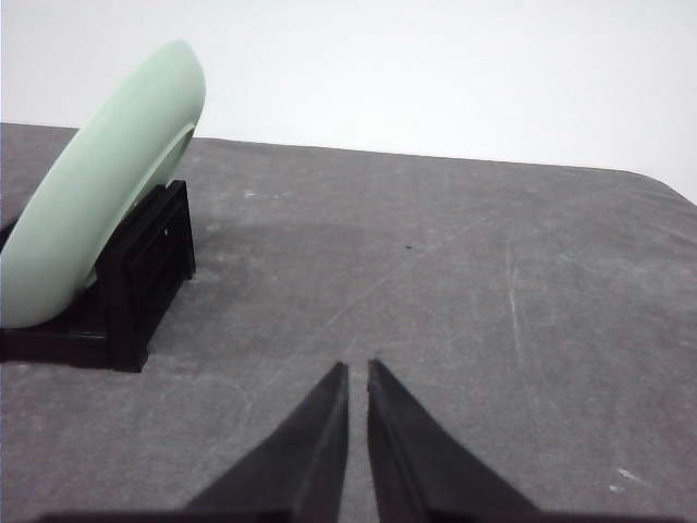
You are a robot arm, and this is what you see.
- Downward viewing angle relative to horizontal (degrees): 30°
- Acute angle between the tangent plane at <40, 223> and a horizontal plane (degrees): 89°
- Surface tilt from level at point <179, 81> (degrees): 74°
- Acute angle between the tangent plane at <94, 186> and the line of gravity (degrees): 1°
